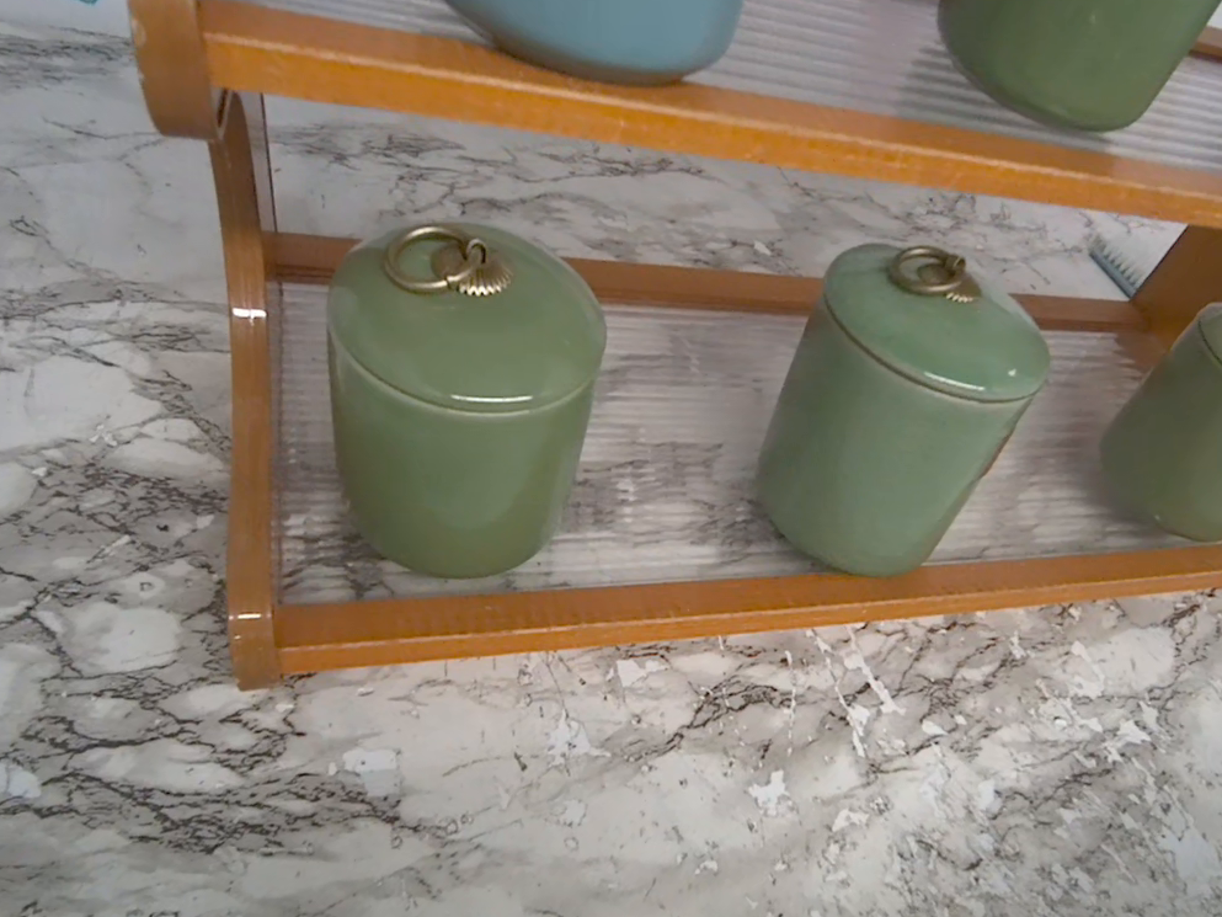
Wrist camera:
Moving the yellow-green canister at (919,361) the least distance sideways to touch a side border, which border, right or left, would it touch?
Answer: Right.
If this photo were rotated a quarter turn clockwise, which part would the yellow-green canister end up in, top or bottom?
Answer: Bottom.
